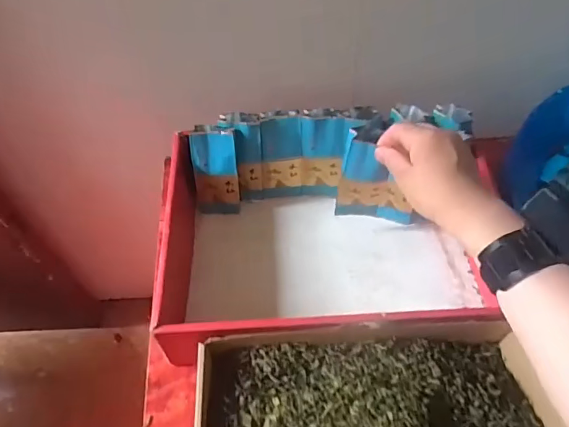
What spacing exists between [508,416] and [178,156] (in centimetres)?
46.1

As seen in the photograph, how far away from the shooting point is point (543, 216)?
351 millimetres

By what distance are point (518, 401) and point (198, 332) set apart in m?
0.318

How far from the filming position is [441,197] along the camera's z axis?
413 millimetres

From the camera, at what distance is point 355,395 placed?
425mm

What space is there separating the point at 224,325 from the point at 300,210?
224 millimetres

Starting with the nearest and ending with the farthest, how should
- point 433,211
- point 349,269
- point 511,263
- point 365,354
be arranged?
point 511,263, point 433,211, point 365,354, point 349,269

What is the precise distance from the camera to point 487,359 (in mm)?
494

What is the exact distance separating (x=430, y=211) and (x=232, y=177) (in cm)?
28.0

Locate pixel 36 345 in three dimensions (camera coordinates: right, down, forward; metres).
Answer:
(-0.614, 0.327, 1.142)

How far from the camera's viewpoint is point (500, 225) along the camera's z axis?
0.376 metres

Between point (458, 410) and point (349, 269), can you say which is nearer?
point (458, 410)

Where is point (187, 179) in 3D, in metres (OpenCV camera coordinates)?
(-0.129, -0.045, 0.611)

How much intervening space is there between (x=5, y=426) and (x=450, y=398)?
3.730ft

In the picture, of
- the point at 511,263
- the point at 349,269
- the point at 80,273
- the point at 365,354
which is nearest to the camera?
the point at 511,263

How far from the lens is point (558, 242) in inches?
13.65

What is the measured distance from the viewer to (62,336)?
115.9 centimetres

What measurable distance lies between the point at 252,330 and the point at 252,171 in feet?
0.781

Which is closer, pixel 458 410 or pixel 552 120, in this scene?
pixel 458 410

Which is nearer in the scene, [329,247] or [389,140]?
[389,140]

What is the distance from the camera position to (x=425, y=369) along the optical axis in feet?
1.456

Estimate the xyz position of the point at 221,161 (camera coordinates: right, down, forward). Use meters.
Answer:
(-0.081, -0.067, 0.593)

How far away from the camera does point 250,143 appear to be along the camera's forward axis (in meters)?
0.598
